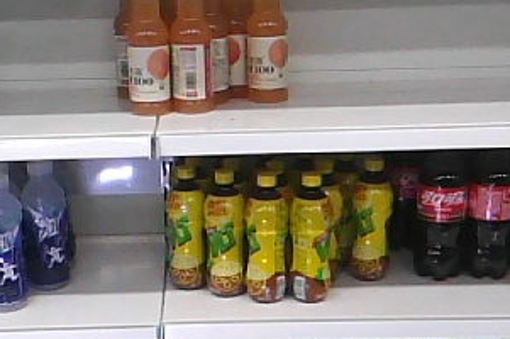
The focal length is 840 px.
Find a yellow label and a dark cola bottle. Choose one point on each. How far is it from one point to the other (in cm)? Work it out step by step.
Yellow label: pixel (310, 226), depth ≈ 126.3 cm
Dark cola bottle: pixel (441, 178), depth ≈ 132.1 cm
Difference in the image plane ≈ 22.5 cm
Depth difference = 132.1 - 126.3 = 5.8 cm
Straight-line distance = √(difference in the image plane² + depth difference²) = √(22.5² + 5.8²) = 23.2 cm
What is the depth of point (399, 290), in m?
1.338
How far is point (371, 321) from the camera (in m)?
1.249
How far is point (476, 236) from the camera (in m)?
1.349
